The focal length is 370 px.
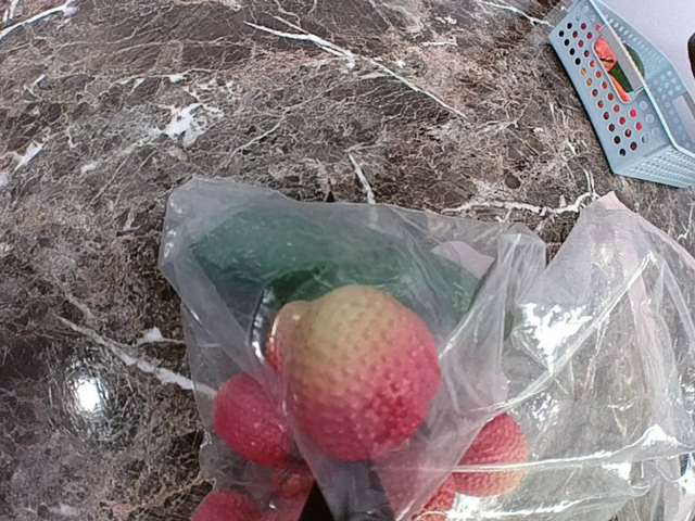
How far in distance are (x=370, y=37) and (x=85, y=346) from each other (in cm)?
26.8

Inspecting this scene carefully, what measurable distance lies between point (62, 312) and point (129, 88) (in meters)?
0.128

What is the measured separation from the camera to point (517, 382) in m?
0.209

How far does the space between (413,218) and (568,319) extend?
14.4cm

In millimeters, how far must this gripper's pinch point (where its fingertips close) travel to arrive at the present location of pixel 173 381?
93

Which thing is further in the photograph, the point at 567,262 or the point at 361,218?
the point at 567,262

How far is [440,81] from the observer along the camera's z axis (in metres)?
0.251

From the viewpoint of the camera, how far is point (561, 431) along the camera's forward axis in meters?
0.214

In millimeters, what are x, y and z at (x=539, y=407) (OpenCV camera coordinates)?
(134, 97, 211)

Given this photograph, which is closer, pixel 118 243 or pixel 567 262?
pixel 118 243

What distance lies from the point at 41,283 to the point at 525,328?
0.273m

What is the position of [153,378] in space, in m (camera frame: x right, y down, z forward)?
(-0.081, 0.051, 0.145)

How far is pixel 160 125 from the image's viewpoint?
0.175 metres

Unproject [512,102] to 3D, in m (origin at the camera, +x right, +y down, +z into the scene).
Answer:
(0.149, -0.136, 0.275)

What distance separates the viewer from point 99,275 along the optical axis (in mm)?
148

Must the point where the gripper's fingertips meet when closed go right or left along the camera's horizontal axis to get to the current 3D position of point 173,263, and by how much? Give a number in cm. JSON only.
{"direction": "left", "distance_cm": 7.8}

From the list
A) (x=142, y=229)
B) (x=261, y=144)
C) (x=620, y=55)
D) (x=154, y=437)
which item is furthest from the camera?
(x=620, y=55)

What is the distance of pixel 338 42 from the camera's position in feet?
0.756

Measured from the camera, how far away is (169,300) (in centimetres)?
15.6

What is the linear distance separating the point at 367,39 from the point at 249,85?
10.4cm

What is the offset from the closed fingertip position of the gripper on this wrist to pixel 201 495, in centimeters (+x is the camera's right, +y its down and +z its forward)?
(-6.4, 5.0, 4.4)

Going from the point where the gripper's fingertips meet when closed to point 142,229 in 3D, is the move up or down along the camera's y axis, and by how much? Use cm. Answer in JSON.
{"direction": "up", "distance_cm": 6.9}

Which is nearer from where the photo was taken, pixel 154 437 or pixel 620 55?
pixel 154 437

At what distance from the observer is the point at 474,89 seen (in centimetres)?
26.3

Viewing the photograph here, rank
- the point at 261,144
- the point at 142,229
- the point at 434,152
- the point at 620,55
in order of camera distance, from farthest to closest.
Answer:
the point at 620,55
the point at 434,152
the point at 261,144
the point at 142,229

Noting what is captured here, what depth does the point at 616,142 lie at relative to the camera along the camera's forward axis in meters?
0.292

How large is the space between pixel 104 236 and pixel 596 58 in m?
0.455
